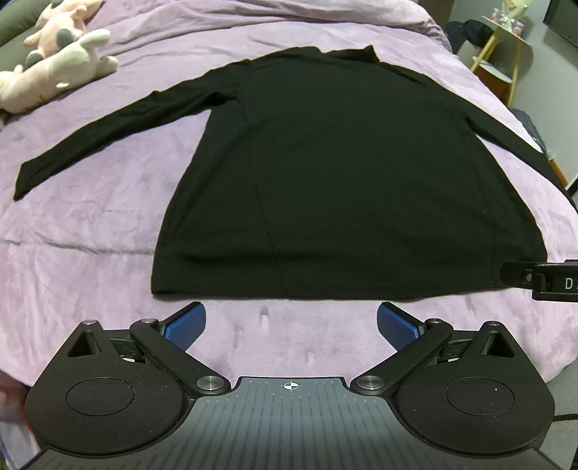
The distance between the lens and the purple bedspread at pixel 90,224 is 25.6 centimetres.
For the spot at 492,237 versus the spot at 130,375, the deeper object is the spot at 492,237.
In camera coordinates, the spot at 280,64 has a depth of 44.9 centimetres.
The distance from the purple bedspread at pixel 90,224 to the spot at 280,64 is 43.4 centimetres.
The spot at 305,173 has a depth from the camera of 28.6 centimetres.
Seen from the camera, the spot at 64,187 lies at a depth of 28.4 centimetres.
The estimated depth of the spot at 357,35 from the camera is 62.2 centimetres.
